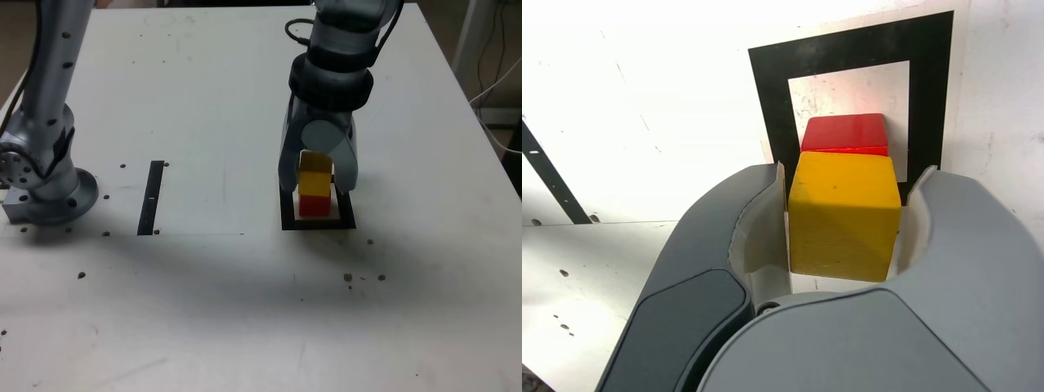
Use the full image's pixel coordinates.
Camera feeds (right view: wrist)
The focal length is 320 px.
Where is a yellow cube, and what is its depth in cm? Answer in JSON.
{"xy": [844, 213], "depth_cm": 11.4}
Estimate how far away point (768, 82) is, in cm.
17.3
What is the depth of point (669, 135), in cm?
20.4
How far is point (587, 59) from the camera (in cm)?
18.4
